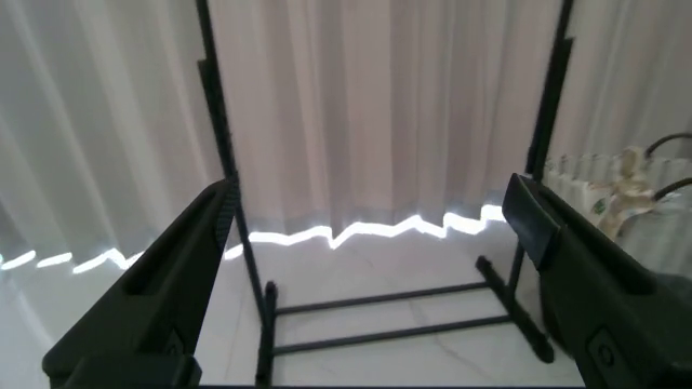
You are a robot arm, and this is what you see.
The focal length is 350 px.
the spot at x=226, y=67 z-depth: 111 cm
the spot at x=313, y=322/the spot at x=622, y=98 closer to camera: the spot at x=313, y=322
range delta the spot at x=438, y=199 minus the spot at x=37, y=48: 37 cm
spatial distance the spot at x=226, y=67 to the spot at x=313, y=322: 83 cm
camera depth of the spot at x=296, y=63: 113 cm
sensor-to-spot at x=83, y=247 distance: 129 cm
